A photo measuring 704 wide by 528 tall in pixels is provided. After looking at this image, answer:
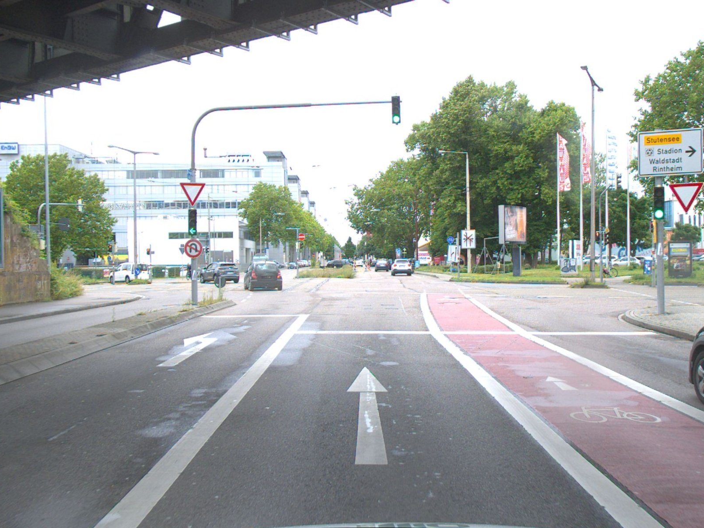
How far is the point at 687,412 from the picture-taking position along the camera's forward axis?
754cm

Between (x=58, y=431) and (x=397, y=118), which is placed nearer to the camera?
(x=58, y=431)

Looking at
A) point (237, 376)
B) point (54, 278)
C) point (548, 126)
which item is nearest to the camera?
point (237, 376)

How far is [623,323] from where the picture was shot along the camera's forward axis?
1742cm

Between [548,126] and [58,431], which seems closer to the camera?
[58,431]

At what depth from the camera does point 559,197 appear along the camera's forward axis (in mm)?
75959

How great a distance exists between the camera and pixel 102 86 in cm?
1491

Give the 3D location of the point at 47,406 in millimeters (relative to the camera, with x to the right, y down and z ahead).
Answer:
(-3366, 1502, 7974)

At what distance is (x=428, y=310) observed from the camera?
22.3m

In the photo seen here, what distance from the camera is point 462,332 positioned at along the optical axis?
1544 cm

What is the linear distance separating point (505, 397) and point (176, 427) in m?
3.79

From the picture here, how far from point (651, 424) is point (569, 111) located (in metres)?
76.0

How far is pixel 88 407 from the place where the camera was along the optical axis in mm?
7846

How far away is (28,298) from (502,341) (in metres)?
21.4

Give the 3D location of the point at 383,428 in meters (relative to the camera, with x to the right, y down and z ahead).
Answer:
(0.30, 1.51, 6.85)

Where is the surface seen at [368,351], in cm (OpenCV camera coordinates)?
(28, 144, 1223)

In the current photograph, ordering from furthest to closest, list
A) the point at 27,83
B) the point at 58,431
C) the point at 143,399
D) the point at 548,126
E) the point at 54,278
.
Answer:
the point at 548,126
the point at 54,278
the point at 27,83
the point at 143,399
the point at 58,431

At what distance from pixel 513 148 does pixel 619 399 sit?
72231mm

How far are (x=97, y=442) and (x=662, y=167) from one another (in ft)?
52.7

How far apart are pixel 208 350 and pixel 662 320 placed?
34.3 ft

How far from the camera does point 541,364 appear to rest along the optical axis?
10.8m

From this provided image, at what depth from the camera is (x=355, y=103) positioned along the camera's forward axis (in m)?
22.6
